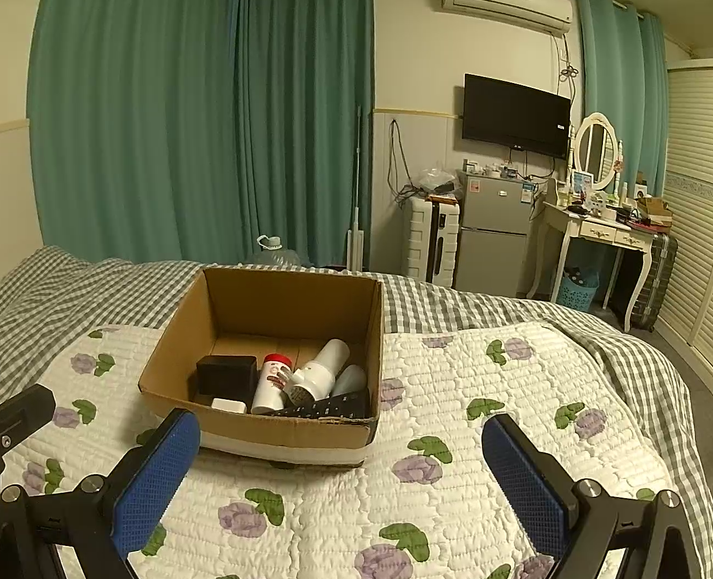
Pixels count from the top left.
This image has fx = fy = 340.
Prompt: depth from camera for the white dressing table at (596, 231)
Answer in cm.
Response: Approximately 155.8 centimeters.

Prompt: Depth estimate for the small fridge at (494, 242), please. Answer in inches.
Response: Maybe 69.9 inches.

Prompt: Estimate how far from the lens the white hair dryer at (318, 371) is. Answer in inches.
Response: It's about 13.8 inches away.

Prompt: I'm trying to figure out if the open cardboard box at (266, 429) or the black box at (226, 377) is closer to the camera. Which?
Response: Closer: the open cardboard box

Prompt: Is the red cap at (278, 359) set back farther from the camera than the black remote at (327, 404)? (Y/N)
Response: Y

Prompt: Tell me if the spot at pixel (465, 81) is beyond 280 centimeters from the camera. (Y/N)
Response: N

